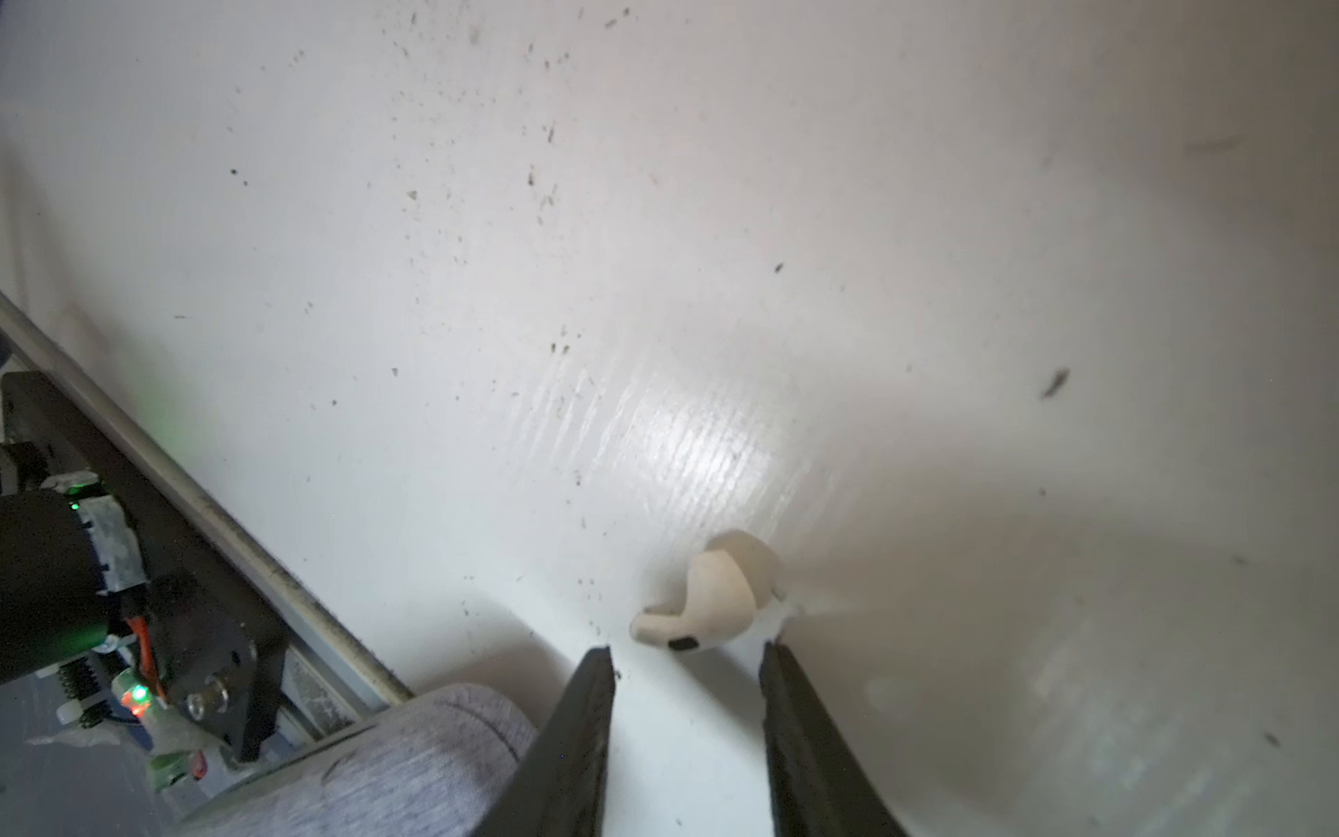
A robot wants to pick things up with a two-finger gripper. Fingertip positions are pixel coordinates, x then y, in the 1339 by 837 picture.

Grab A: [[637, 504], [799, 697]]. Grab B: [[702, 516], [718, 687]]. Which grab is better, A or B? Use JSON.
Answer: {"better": "A", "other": "slips"}

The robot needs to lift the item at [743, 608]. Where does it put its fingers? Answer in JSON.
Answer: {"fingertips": [[646, 550], [736, 677]]}

